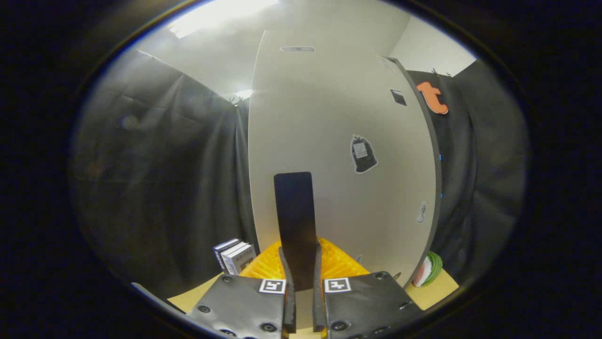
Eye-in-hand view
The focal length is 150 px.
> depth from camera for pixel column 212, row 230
65.3 cm
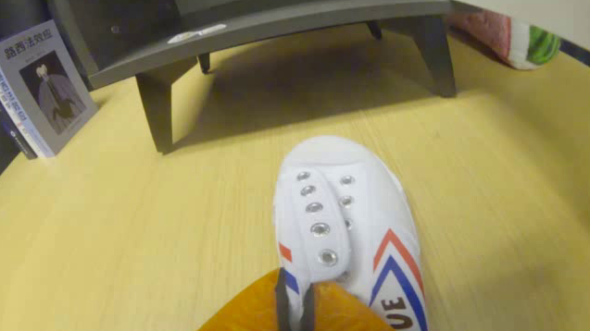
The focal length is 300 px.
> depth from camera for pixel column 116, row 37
24.7 cm
